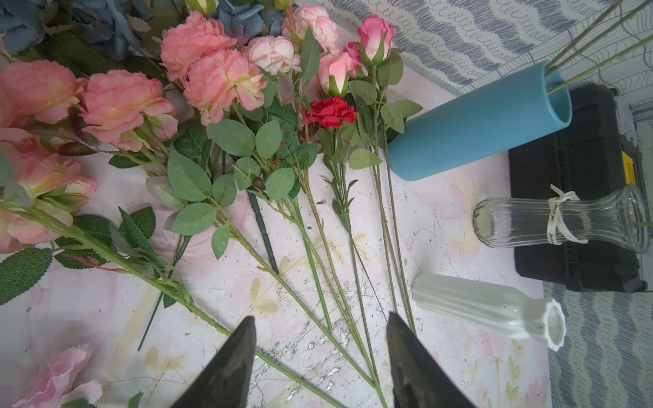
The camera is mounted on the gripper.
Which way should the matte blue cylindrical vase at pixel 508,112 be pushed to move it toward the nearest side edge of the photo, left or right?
right
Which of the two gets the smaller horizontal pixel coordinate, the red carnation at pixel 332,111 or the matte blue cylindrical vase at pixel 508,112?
the red carnation
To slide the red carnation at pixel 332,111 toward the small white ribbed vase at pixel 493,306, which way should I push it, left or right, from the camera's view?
right
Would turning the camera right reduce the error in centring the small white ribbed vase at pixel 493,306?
yes
